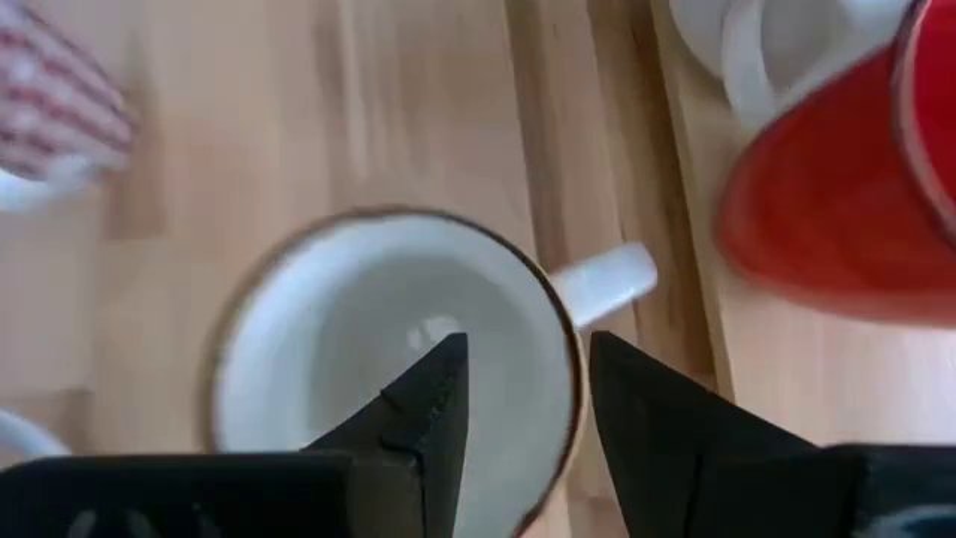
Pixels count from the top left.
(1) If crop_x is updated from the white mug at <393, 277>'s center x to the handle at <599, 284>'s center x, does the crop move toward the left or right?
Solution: right
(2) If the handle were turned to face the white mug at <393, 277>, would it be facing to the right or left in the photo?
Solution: left
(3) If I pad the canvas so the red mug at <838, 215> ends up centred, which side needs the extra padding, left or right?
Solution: right
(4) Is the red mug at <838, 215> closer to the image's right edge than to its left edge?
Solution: yes
